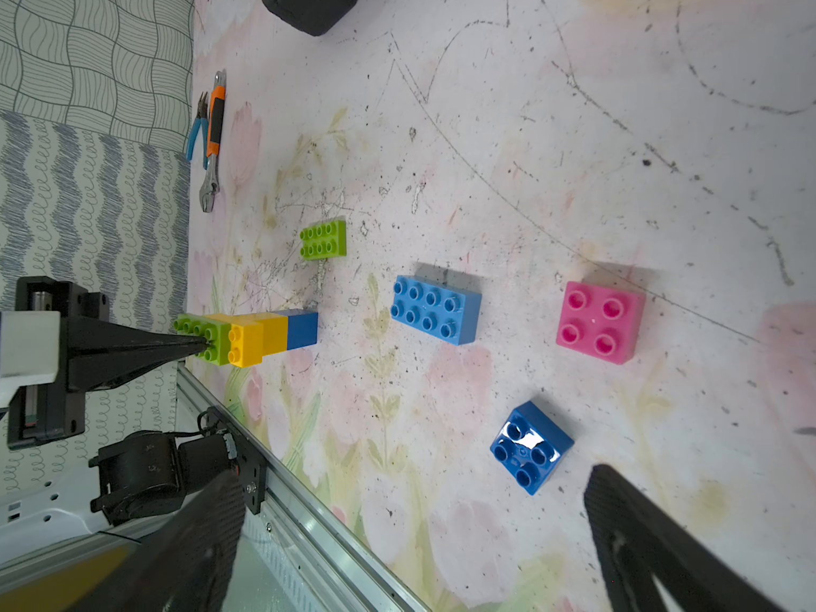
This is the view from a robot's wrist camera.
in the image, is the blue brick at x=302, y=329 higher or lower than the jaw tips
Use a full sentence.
The blue brick at x=302, y=329 is higher in the image.
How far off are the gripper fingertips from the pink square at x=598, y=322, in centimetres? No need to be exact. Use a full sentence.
Distance from the claw tips to the pink square at x=598, y=322 is estimated at 12 cm.
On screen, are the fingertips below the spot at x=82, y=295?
Yep.
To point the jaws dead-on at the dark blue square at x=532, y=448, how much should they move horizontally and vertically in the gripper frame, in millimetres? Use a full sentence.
In gripper coordinates, pointing the fingers straight at the dark blue square at x=532, y=448 calls for a shift of 66 mm to the right and 75 mm down.
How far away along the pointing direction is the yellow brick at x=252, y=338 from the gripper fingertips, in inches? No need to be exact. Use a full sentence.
The along-axis distance from the fingertips to the yellow brick at x=252, y=338 works out to 8 in.
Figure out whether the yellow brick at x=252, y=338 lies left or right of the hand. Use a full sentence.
Aligning the TCP with the yellow brick at x=252, y=338 requires a shift to the left.
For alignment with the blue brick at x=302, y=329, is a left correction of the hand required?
Yep.
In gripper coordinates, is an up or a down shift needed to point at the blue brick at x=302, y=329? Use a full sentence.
In the end effector's frame, pointing straight at the blue brick at x=302, y=329 requires the gripper to move down.
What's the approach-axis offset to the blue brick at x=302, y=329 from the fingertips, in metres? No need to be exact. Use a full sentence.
Along the tool axis, the blue brick at x=302, y=329 sits beyond the tool tip by 0.24 m.
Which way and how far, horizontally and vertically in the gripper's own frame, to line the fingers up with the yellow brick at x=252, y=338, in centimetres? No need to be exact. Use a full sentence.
The alignment correction needed for the yellow brick at x=252, y=338 in the gripper frame is 14 cm to the left and 9 cm down.
